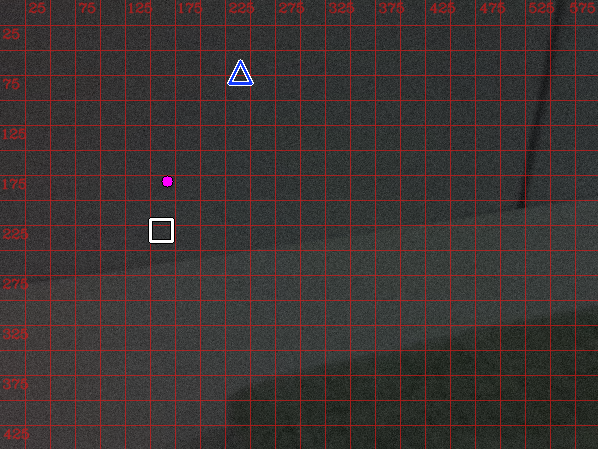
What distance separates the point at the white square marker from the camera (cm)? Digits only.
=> 29.5
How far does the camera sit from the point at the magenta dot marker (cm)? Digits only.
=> 28.6
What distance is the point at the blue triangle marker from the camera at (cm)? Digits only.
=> 27.3
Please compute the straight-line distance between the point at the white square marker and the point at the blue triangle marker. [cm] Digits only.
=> 6.7
